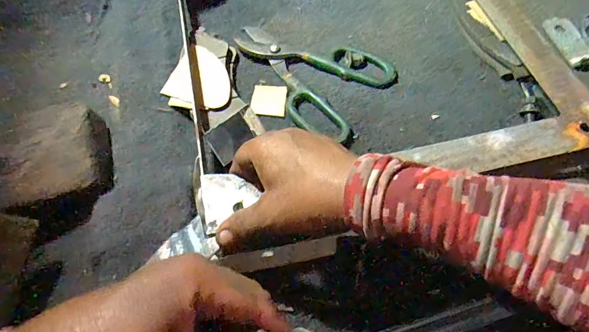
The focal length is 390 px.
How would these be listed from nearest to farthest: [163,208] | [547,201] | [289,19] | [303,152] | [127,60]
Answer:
1. [547,201]
2. [303,152]
3. [163,208]
4. [127,60]
5. [289,19]

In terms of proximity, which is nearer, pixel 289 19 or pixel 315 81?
pixel 315 81

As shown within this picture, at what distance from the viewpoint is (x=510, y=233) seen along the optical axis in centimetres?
20.4

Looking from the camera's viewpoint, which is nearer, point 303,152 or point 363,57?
point 303,152

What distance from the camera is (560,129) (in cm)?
35.0

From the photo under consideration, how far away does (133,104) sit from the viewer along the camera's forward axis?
43.2cm

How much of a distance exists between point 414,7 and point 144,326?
49.1cm

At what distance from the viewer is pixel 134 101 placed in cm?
43.5

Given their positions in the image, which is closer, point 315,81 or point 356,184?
point 356,184

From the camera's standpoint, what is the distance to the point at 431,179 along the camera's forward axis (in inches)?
8.91

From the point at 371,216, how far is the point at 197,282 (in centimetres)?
10.5

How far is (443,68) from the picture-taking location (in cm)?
46.3

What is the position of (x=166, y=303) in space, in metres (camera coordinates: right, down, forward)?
(-0.061, 0.065, 0.186)

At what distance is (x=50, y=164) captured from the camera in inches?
15.45

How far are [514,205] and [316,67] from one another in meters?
0.312

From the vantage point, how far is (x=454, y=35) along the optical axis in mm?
479

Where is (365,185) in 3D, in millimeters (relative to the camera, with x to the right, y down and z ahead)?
(42, 12, 232)

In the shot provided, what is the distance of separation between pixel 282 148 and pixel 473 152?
0.178 metres

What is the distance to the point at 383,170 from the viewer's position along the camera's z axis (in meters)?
0.236

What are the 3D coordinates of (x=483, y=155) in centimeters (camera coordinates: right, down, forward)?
(16.4, -0.9, 34.0)

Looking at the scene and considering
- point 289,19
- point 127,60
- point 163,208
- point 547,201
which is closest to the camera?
point 547,201

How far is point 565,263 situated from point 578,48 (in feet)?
1.313

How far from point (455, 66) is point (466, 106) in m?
0.056
